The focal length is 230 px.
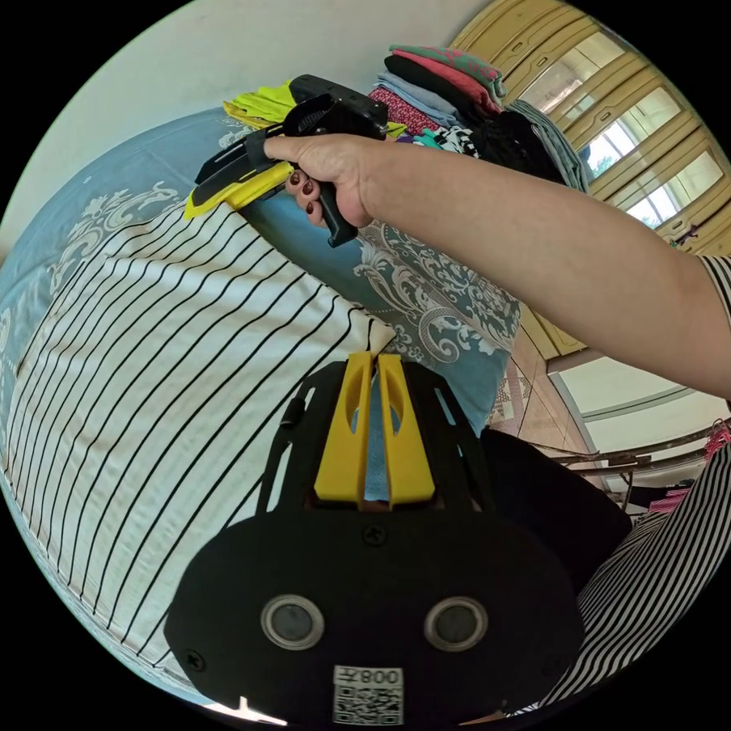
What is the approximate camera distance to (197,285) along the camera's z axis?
0.297 metres

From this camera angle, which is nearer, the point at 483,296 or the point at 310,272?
the point at 310,272

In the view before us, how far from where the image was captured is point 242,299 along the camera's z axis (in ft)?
1.026

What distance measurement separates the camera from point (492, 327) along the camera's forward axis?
540 millimetres

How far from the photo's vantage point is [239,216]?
342 mm

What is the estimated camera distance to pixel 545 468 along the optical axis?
351mm

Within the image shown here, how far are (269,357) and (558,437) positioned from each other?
10.490 feet

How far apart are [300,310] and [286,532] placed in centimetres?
31.5

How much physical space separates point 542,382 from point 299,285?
9.403 feet

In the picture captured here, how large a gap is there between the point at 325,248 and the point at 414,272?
20.9 cm

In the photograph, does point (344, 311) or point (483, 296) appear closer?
point (344, 311)

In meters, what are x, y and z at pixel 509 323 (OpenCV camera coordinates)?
(0.428, -0.123, 0.585)

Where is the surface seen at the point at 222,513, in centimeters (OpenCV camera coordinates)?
(-18.7, 19.1, 22.5)

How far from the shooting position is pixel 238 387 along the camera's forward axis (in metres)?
0.273

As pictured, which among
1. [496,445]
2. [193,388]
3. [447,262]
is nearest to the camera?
[193,388]

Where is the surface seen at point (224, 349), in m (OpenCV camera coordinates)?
(-0.198, -0.021, 0.283)

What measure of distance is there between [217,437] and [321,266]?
0.348 metres

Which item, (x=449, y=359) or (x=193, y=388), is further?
(x=449, y=359)

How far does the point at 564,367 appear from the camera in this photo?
1.974m

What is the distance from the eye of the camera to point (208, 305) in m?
0.297

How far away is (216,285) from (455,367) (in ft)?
1.549

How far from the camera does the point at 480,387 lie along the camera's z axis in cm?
46.9

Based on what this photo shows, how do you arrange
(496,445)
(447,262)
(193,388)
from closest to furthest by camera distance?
(193,388)
(496,445)
(447,262)
